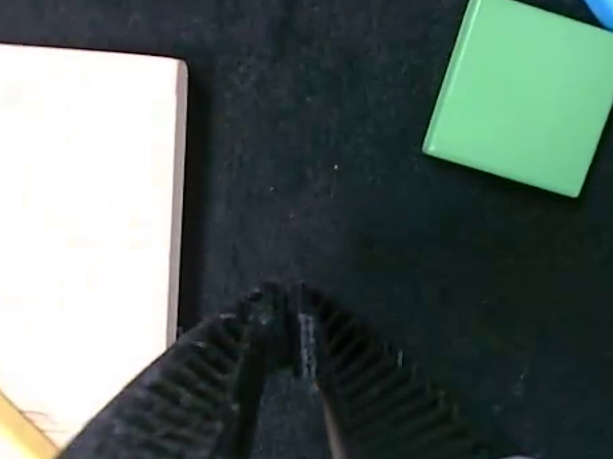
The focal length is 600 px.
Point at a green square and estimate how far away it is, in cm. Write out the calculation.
Location: (534, 75)
Edges: (502, 175), (553, 15)
Apparent span = sqrt((553 - 502)^2 + (175 - 15)^2) = 168 px
Physical span ≈ 3.5 cm
Distance from the camera = focal length * physical span / apparent span = 600 * 3.5 / 168 = 12.5 cm
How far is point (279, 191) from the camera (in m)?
0.142
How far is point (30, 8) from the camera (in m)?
0.136
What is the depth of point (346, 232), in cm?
14.4
